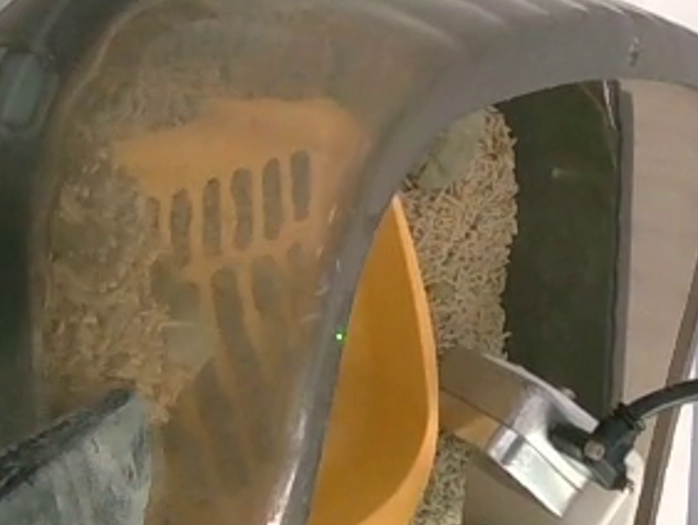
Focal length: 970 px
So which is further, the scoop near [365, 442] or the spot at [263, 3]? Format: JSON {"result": "scoop near [365, 442]"}
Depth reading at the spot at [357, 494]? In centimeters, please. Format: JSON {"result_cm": 24.2}
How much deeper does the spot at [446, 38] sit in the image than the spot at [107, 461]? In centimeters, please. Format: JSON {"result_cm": 2.8}
